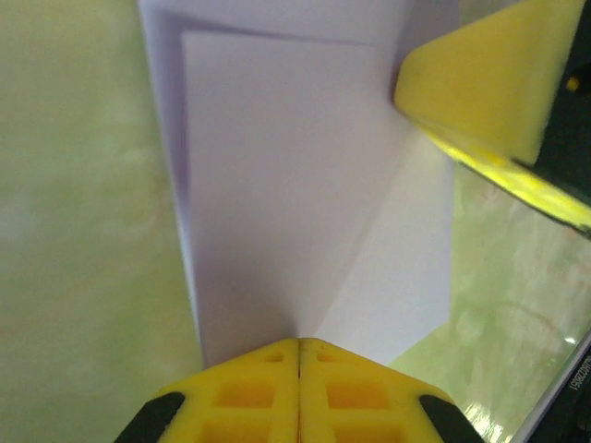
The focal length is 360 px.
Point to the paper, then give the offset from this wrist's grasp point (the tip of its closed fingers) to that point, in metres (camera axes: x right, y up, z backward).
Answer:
(276, 185), offset (-0.005, 0.038, 0.013)

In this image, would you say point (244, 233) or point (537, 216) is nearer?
point (244, 233)

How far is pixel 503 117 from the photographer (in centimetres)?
7.5

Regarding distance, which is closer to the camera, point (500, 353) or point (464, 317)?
point (464, 317)

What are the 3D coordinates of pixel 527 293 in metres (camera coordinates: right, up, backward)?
(0.126, -0.039, -0.195)

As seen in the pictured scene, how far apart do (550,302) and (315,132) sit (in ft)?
0.711

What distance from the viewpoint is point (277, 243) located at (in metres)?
0.085

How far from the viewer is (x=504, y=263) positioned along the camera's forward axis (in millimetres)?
168

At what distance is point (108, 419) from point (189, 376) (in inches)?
0.65

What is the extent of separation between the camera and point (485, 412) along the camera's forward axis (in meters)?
0.187

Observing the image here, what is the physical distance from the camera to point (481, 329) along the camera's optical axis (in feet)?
0.543

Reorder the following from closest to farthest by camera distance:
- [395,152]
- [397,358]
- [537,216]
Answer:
[395,152], [397,358], [537,216]

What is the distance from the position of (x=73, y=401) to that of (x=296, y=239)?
0.054 m

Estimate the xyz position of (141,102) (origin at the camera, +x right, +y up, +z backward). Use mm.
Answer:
(-26, 20, -62)

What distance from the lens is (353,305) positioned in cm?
10.6

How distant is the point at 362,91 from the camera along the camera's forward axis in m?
0.093

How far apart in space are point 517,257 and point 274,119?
155 mm

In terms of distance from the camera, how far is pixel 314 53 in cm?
8.2
